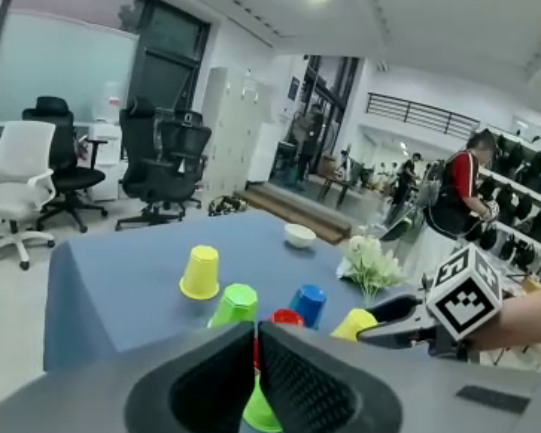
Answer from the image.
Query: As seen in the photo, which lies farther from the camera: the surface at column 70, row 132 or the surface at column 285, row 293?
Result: The surface at column 70, row 132.
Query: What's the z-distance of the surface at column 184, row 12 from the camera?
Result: About 2.39 meters.
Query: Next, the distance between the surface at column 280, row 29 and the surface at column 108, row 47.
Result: About 2.67 meters.
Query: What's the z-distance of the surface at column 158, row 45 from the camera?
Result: About 2.38 meters.
